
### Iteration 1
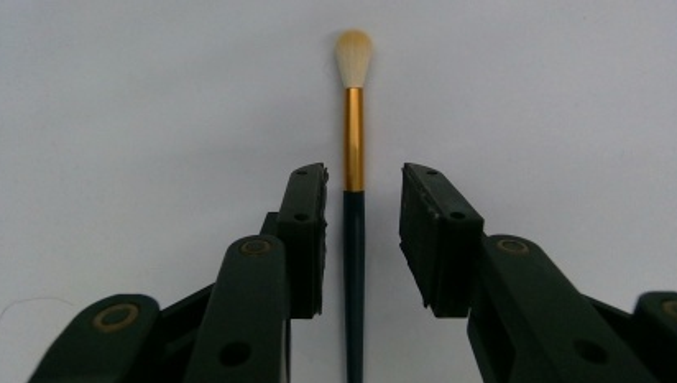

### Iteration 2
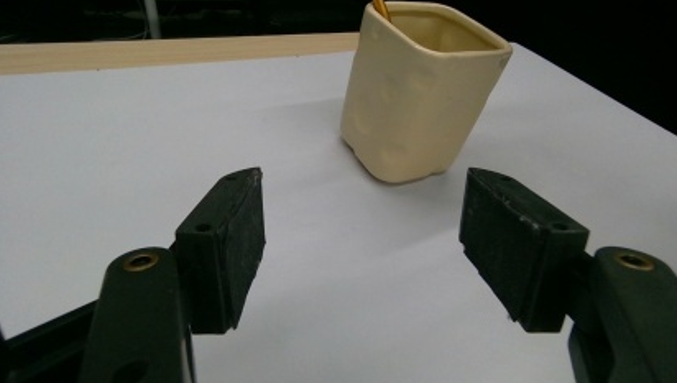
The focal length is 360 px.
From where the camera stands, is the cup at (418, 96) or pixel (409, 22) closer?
cup at (418, 96)

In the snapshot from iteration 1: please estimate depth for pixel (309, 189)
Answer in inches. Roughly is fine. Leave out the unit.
4

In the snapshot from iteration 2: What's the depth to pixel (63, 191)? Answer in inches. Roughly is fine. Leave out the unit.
9

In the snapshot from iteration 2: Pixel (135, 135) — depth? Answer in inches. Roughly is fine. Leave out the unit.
11

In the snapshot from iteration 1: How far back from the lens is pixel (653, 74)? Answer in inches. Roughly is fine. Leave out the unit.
5

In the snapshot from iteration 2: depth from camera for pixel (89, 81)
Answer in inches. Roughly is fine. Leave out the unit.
12

